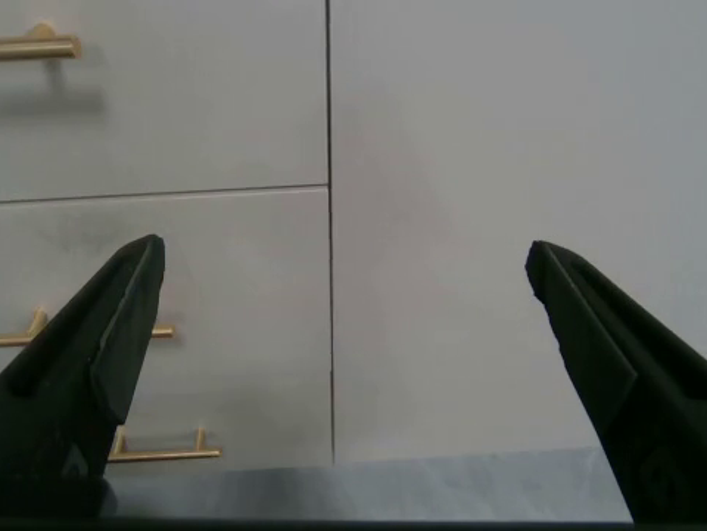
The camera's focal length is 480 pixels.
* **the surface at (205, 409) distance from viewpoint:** 20.9 inches
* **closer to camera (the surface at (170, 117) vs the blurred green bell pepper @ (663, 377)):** not in this picture
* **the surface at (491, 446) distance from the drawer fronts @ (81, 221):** 23.7 inches
